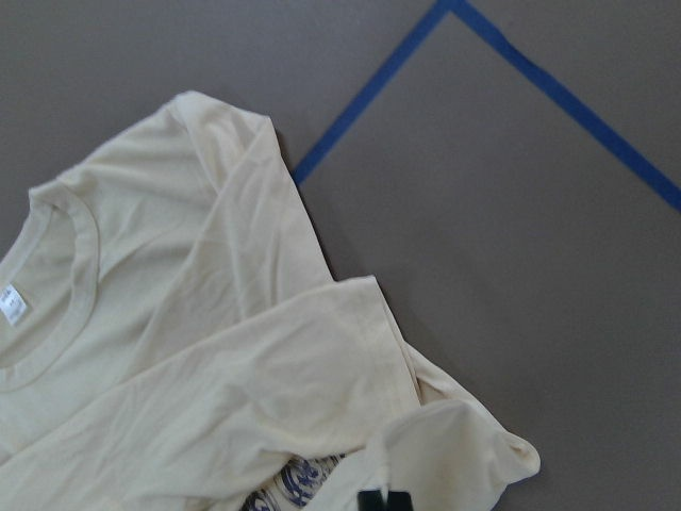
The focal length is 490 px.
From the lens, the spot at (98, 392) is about 13.9 inches away.
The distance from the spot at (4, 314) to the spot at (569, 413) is 15.8 inches.
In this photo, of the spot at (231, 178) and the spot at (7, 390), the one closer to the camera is the spot at (231, 178).
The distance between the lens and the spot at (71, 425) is 14.0 inches.
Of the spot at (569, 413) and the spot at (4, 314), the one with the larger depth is the spot at (4, 314).
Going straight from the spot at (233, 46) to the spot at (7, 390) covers 12.0 inches.
